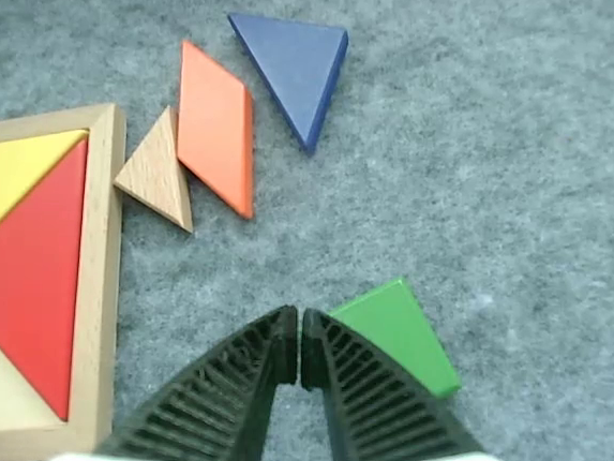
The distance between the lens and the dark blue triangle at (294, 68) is 169 mm.
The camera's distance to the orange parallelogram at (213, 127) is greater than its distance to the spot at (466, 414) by 33 mm.
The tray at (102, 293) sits 158 mm from the camera.
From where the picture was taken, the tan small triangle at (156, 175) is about 168 mm away.
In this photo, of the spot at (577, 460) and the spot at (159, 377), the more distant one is the spot at (159, 377).
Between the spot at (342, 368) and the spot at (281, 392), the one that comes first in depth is the spot at (342, 368).
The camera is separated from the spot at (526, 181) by 152 mm.
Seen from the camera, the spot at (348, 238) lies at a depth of 158 mm.
